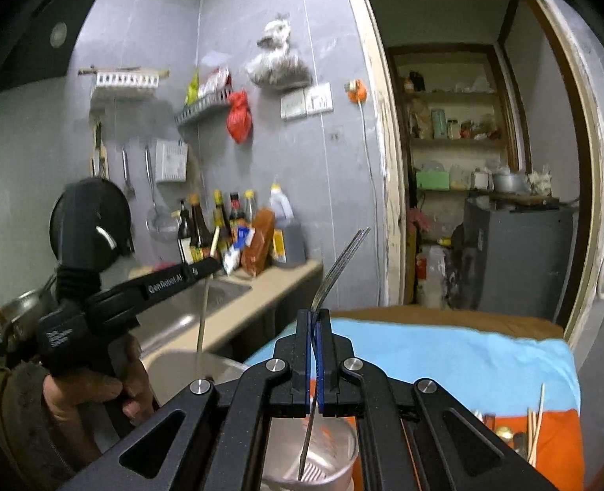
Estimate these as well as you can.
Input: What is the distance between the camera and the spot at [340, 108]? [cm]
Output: 60.9 centimetres
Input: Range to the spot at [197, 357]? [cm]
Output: 19.2 centimetres
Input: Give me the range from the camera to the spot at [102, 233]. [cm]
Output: 45.6 centimetres
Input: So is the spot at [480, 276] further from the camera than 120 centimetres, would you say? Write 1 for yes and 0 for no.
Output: 0
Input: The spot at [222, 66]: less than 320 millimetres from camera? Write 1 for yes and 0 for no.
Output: 0
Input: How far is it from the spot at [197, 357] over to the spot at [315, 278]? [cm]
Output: 63.0 centimetres
